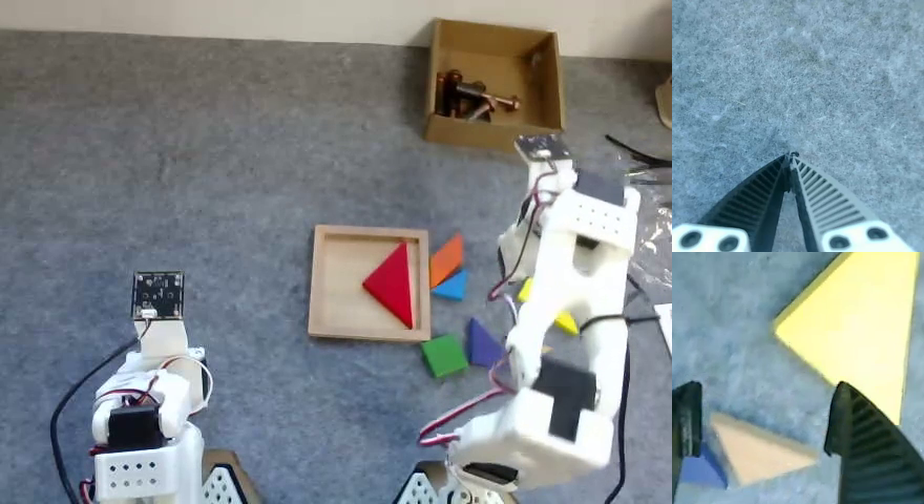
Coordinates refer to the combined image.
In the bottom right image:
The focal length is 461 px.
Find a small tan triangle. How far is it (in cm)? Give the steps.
Location: (760, 451)
Opposite edges: (745, 485), (766, 430)
Span in pixels = √((766 - 745)² + (485 - 430)²) = 59 px
Physical span ≈ 2.5 cm
Depth = focal length × physical span / span in pixels = 461 × 2.5 / 59 = 19.5 cm
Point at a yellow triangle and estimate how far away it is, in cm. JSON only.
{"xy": [862, 316], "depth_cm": 16.5}
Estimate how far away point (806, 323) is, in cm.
16.6
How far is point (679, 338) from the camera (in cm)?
17.7
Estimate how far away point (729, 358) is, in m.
0.180
